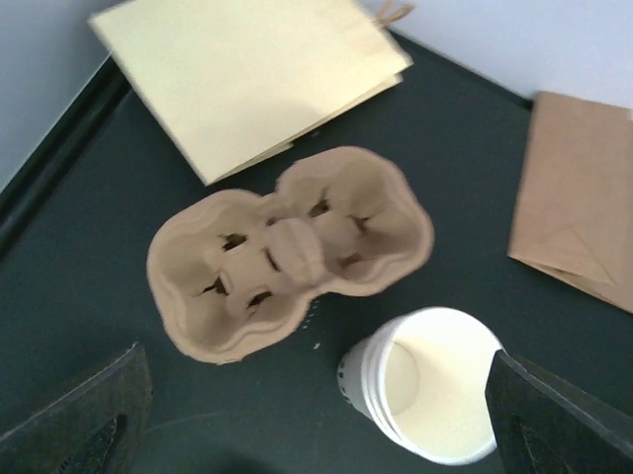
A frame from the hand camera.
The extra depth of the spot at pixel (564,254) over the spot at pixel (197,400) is 0.101 m.
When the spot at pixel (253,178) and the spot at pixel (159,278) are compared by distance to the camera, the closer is the spot at pixel (159,278).
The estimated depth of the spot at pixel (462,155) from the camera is 0.469 m.
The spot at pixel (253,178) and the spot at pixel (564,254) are 0.351 m apart.
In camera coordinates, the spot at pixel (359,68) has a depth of 0.431 m.
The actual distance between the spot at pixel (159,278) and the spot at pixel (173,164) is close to 0.163 m.
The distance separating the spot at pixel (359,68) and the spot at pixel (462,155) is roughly 0.161 m.
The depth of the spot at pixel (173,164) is 0.390 m.
